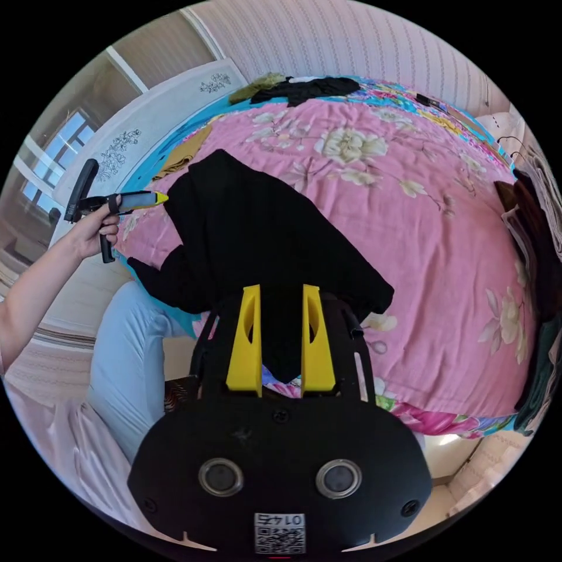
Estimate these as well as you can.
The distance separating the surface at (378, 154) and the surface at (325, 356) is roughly 0.406 metres.
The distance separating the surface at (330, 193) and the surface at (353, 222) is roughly 0.072 metres.
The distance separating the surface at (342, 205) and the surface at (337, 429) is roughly 0.269 metres.
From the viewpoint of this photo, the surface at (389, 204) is 0.204 metres away.
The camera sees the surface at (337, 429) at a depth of 0.039 metres.
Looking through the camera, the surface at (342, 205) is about 0.229 metres away.
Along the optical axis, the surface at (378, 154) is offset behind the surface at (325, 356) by 0.176 metres.
